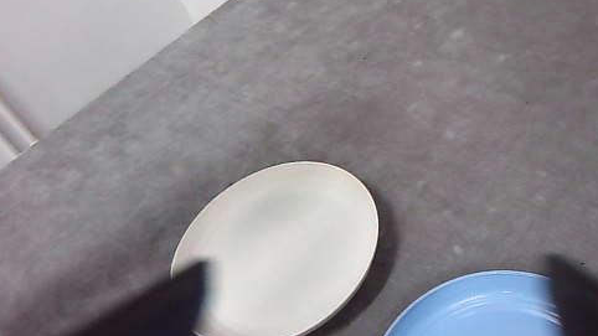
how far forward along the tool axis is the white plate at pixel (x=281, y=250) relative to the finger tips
Around 34.3 centimeters forward.
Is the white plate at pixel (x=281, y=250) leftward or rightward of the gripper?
I'm going with left.
